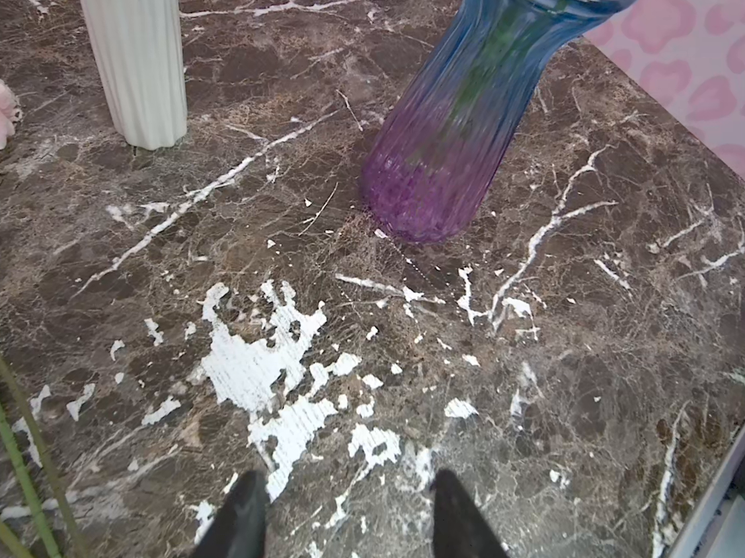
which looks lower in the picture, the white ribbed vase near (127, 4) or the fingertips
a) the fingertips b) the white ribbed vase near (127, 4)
a)
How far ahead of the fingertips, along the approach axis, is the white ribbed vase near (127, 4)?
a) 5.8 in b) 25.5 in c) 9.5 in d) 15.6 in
c)
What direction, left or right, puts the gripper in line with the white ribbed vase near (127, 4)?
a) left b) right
a)
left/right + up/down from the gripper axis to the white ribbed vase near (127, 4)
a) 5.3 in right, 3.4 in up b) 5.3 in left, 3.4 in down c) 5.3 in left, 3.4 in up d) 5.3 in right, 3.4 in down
c)
